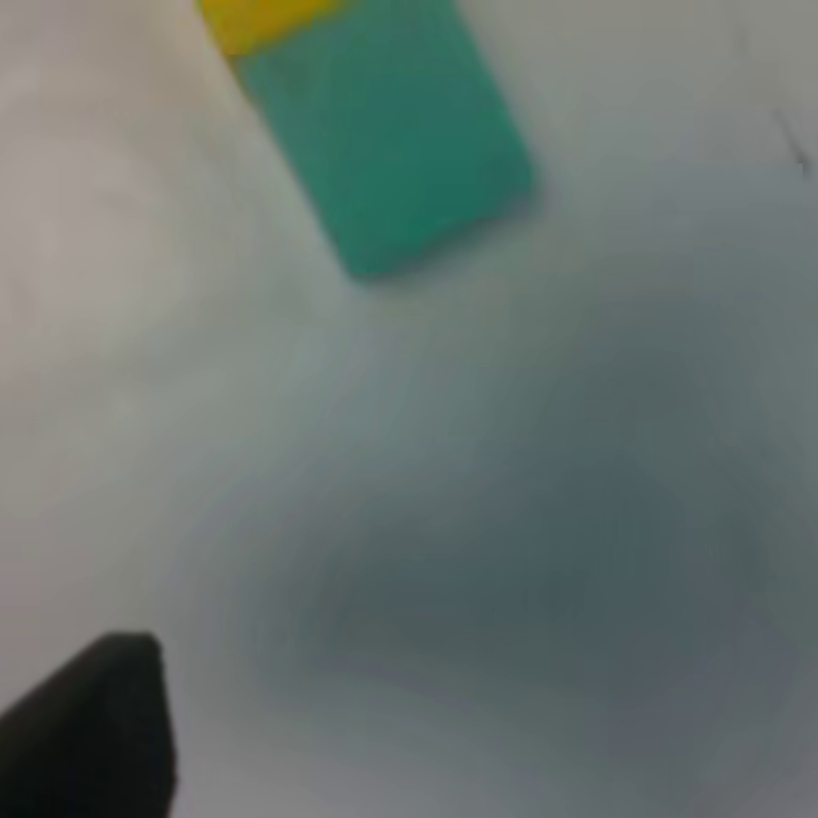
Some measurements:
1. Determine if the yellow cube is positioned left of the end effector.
yes
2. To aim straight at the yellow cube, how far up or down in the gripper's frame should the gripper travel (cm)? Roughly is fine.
6 up
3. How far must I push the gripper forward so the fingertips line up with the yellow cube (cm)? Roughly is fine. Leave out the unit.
13
